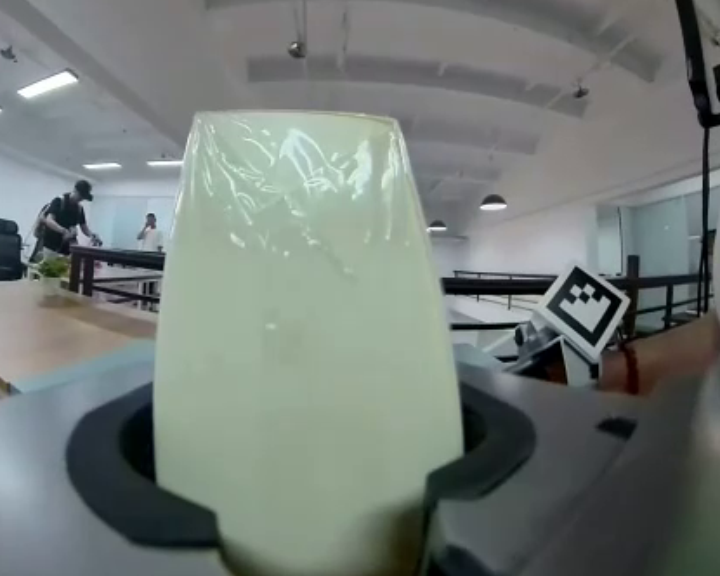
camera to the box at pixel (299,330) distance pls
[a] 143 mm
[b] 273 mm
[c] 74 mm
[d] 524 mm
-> c
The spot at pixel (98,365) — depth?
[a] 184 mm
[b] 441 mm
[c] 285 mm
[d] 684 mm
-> b
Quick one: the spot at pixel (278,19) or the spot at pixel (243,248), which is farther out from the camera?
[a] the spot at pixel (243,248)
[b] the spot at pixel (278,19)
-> b
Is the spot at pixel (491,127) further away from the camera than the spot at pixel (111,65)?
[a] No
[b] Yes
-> b
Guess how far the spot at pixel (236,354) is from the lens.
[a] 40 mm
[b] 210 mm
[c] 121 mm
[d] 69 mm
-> d
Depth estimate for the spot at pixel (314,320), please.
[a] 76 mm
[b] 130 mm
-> a
